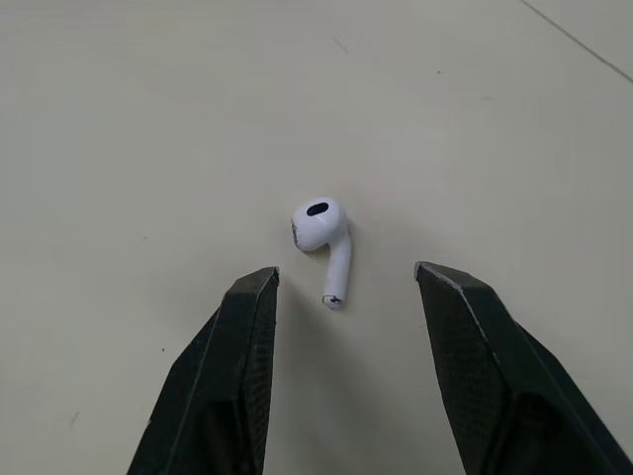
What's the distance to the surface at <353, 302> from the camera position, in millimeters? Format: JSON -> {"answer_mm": 117}
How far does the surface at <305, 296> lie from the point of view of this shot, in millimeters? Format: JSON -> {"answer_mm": 117}
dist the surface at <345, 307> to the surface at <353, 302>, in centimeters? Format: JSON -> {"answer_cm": 0.3}
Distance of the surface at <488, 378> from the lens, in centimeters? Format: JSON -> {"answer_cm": 6.4}
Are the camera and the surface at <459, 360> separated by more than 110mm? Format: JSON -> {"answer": false}
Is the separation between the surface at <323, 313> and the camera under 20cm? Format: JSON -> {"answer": true}
